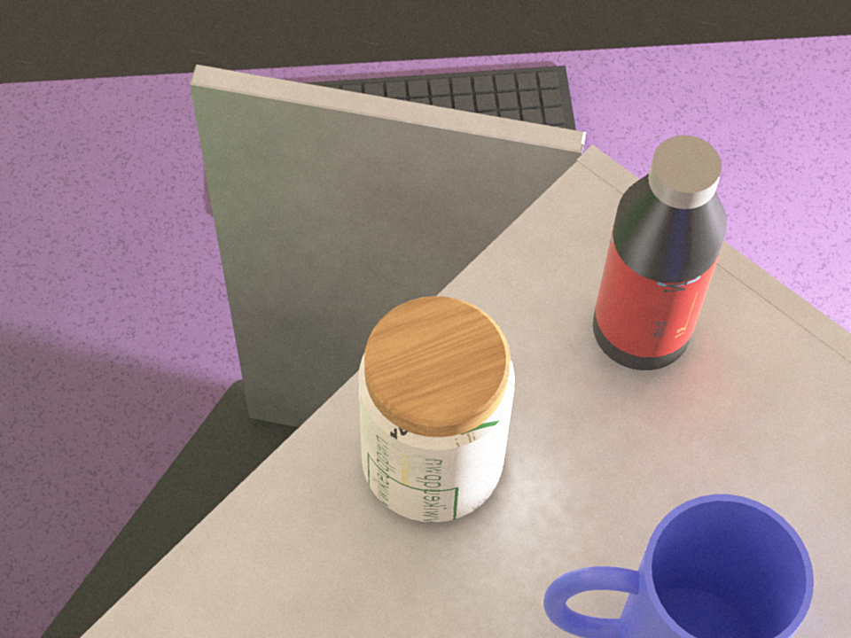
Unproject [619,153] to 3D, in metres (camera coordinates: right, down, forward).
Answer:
(0.166, -0.142, 1.437)

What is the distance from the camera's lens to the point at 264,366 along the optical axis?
4.009 ft

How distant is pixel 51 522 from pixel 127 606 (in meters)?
0.51

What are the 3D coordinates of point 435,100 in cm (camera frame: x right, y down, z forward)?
(0.9, -18.8, 144.0)

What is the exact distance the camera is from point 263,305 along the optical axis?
113.8 centimetres

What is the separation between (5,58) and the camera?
7.670ft

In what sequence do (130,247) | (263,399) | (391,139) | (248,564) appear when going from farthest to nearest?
(130,247), (263,399), (391,139), (248,564)

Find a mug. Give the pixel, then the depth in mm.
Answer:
(700, 578), 773 mm

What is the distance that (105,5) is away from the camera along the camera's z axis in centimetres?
238.4

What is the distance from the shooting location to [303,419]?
129.1 centimetres

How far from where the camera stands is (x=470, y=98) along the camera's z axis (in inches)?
56.74

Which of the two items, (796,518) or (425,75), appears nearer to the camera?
(796,518)

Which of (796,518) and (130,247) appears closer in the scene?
(796,518)

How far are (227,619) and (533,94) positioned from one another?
2.518 ft

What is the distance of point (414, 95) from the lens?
4.731 ft

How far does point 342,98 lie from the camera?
0.92 metres

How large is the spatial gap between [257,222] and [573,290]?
0.843 feet

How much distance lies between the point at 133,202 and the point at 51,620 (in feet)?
1.20

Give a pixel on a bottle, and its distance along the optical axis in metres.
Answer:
[661,256], 0.750 metres
